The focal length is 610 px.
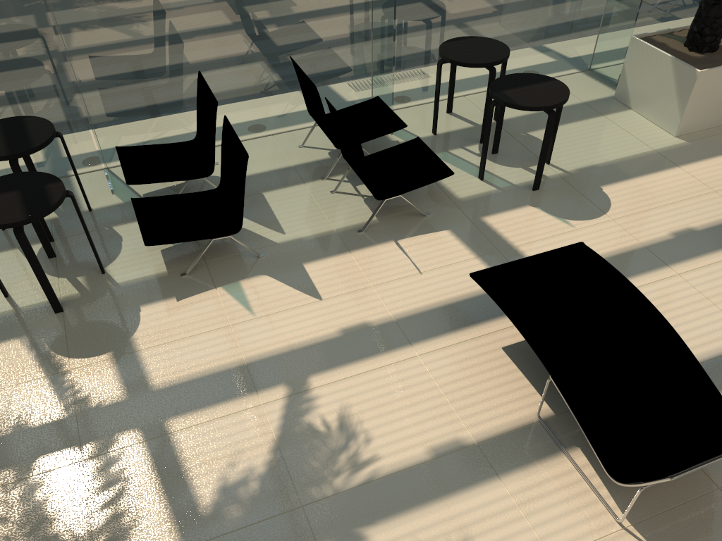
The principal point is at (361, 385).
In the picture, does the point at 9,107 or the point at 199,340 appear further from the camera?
the point at 9,107

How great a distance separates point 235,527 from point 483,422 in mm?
1643

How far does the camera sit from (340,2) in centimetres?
578

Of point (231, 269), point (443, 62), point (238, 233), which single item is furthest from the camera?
point (443, 62)

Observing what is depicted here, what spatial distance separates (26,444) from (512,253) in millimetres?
3835

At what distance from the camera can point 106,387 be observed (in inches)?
163

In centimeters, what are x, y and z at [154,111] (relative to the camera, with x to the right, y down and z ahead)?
(-196, -259, 583)

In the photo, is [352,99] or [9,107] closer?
[9,107]

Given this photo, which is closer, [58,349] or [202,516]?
[202,516]

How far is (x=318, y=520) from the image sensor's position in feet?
11.3

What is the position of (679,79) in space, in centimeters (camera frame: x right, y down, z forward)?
(313, -300, 604)

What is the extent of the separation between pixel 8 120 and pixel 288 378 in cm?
334

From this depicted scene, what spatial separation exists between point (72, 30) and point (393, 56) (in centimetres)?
281

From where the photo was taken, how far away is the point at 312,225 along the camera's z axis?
5.35m

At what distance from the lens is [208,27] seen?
18.1ft

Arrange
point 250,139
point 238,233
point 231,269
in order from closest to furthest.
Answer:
point 231,269 < point 238,233 < point 250,139

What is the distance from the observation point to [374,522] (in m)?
3.44

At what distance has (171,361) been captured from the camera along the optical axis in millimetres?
4290

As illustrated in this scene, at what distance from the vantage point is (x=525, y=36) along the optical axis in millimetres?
6759

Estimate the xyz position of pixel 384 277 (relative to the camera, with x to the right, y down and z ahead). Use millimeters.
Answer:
(187, -853, 4867)

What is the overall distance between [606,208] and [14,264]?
508 centimetres

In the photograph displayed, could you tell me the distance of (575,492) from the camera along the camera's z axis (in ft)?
11.6

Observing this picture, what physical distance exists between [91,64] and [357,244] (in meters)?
2.83
